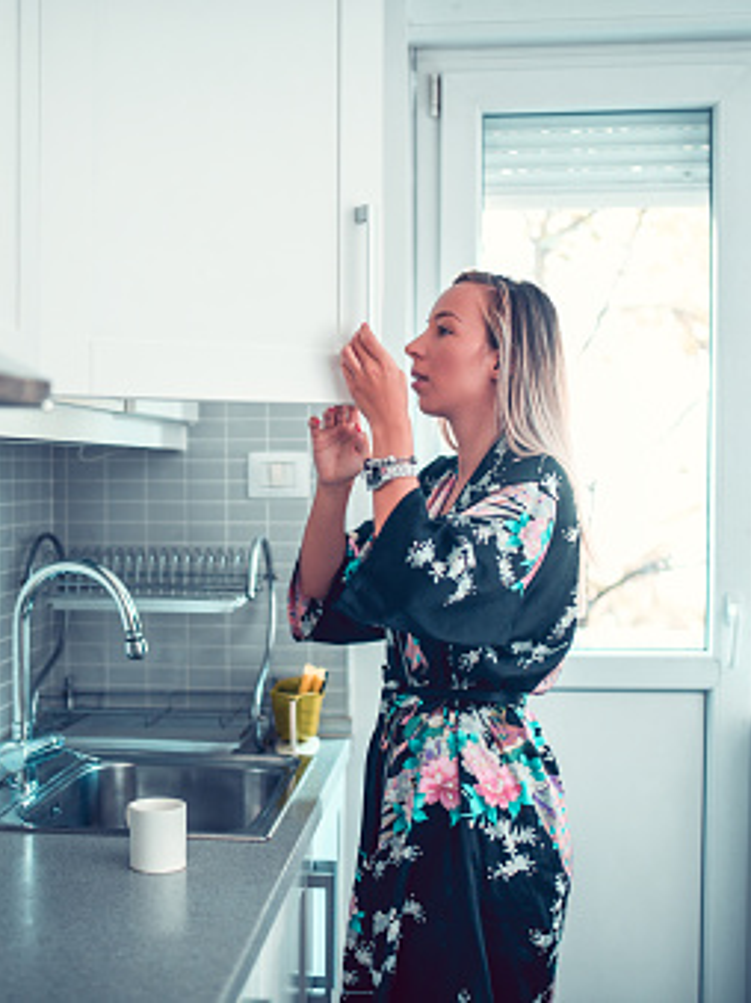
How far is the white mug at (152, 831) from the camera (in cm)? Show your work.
Opposite edges: (156, 796), (156, 875)
True span ≈ 9.3 cm
Span in the image = 875 - 796 = 79 px
Focal length ≈ 1210 px
Distance = focal length × true span / span in the image = 1210 × 9.3 / 79 = 142.4 cm
